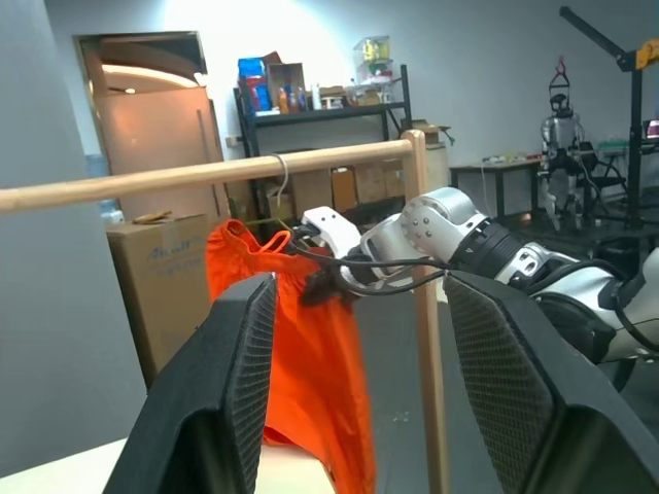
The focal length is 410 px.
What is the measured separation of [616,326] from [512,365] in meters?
0.294

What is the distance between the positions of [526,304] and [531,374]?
0.056ft

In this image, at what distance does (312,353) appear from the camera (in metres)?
0.456

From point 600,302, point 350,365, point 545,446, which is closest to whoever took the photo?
point 545,446

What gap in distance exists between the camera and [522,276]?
33.5 centimetres

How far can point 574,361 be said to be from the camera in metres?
0.066

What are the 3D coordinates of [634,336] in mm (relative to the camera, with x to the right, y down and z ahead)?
(223, 63, 291)

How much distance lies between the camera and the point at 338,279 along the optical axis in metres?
0.416

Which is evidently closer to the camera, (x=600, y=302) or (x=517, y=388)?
(x=517, y=388)

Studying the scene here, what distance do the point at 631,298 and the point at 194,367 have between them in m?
0.337

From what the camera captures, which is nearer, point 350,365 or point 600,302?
point 600,302

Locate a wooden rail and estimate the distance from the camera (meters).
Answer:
[154, 184], 0.534 meters

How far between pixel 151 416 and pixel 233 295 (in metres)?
0.029

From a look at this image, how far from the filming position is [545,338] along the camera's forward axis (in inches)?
2.74

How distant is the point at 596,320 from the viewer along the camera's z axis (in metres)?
0.301

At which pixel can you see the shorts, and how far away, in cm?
(309, 361), 45.9 cm

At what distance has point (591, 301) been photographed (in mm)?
309

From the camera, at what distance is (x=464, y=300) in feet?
0.311

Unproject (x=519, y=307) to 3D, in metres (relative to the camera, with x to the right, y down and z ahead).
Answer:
(0.036, 0.011, 0.077)
